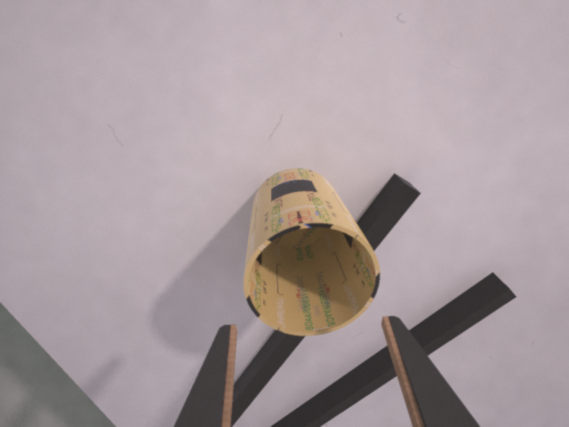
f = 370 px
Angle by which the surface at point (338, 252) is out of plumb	3 deg
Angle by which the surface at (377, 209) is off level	89 deg
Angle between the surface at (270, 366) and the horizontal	0 deg
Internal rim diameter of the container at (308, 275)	56 mm
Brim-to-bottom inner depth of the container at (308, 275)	72 mm
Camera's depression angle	64 deg
